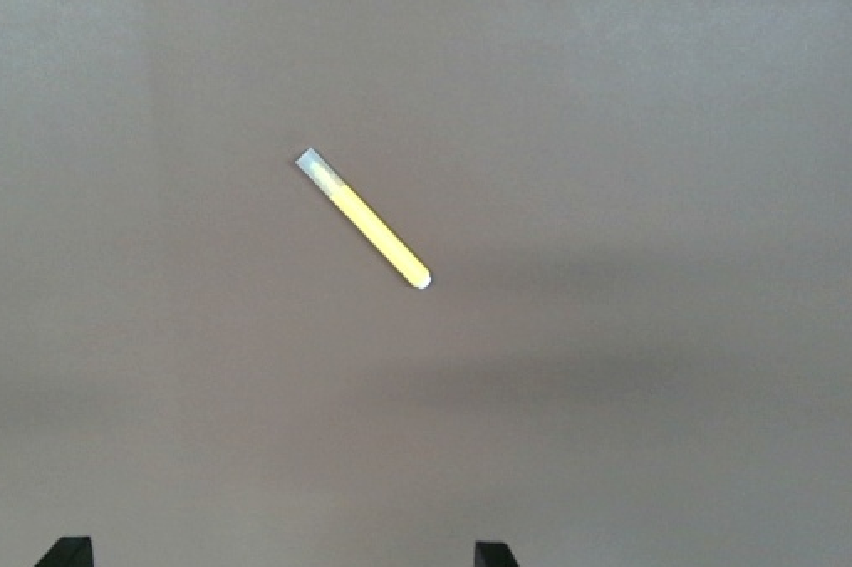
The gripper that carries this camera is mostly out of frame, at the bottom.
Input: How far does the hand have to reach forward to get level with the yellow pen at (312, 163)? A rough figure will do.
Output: About 0.31m.
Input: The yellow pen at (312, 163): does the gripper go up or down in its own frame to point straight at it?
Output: Up.
